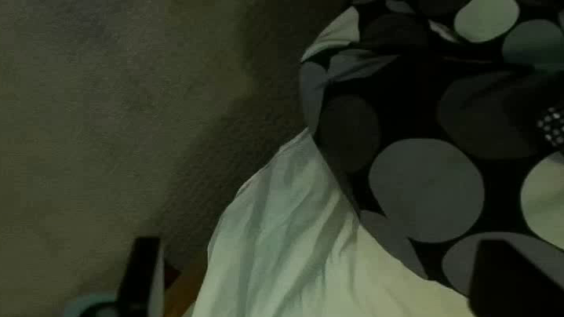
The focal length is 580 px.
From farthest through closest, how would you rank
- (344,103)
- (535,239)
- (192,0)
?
(192,0), (344,103), (535,239)

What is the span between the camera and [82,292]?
1195 mm

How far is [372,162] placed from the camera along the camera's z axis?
532 mm

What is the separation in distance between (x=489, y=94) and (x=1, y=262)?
41.75 inches

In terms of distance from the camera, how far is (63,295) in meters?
1.20

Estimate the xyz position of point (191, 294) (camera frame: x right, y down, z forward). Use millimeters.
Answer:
(-118, 176, 727)

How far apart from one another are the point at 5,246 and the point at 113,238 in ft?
0.78

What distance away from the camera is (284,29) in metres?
1.07

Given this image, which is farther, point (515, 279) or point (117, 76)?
point (117, 76)

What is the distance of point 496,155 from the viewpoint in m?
0.48

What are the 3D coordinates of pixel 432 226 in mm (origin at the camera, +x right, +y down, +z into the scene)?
(127, 59, 512)

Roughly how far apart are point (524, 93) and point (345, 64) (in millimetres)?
169

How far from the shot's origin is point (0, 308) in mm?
1198

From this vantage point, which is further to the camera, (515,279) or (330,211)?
(330,211)

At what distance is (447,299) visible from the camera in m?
0.61

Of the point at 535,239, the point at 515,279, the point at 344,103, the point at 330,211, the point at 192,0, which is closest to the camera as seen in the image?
the point at 515,279

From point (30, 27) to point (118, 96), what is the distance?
0.670 ft

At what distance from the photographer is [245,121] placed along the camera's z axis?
43.73 inches

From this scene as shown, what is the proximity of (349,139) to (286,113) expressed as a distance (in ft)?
1.88

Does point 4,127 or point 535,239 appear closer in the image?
point 535,239

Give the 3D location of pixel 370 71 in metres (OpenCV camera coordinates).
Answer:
(0.080, -0.079, 0.555)

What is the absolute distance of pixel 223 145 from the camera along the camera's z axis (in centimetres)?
112.1

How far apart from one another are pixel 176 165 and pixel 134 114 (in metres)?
0.13
